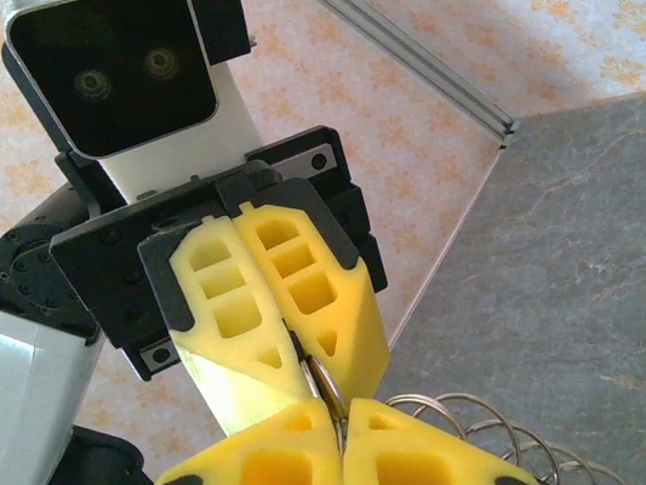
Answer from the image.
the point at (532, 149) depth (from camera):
67.6 centimeters
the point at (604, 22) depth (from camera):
48.1 centimeters
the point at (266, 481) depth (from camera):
7.3 centimeters
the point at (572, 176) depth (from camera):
56.9 centimeters
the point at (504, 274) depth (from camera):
59.0 centimeters
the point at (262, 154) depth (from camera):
16.2 centimeters
